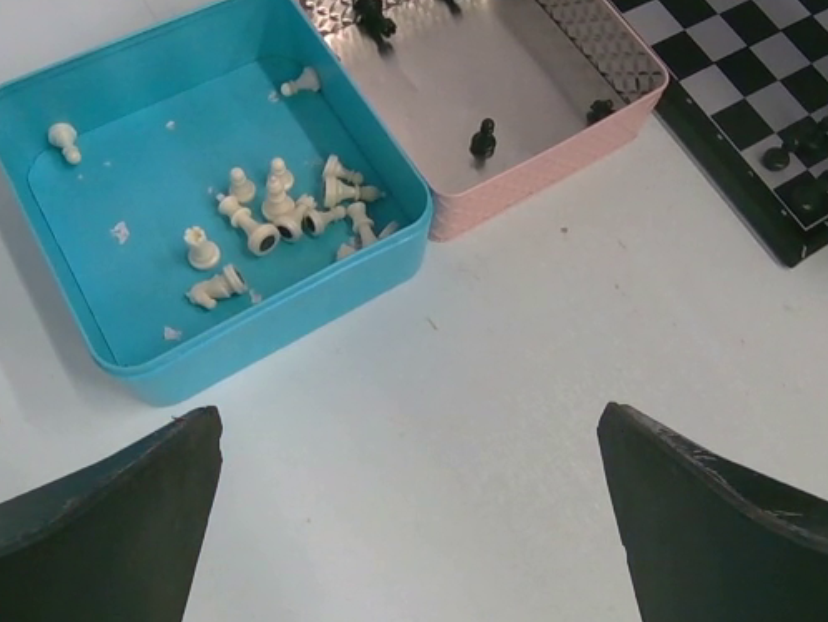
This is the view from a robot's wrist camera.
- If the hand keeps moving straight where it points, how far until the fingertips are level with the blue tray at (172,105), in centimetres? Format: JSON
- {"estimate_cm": 29.1}
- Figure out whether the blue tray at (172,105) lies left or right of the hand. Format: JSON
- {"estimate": "left"}
